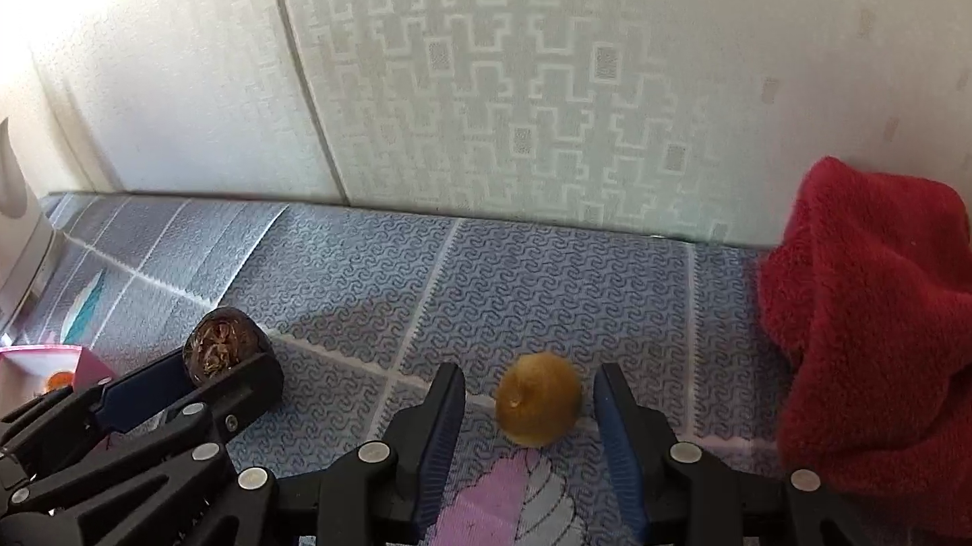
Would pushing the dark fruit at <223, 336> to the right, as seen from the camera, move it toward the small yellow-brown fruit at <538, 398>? yes
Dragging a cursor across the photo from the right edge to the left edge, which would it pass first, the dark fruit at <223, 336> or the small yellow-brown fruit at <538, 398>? the small yellow-brown fruit
